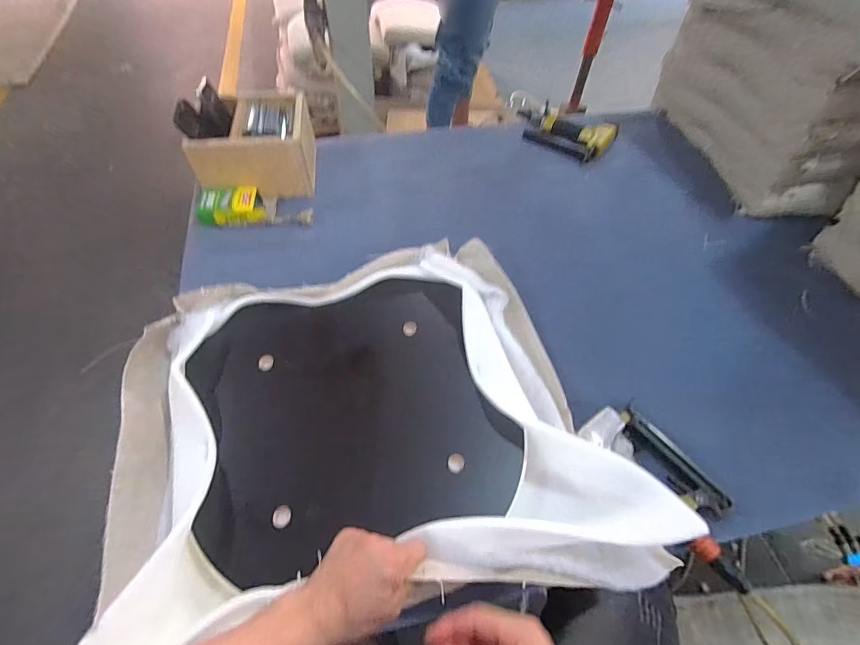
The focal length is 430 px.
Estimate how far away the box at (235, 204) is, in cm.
86.5
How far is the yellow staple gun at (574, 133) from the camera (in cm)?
108.0
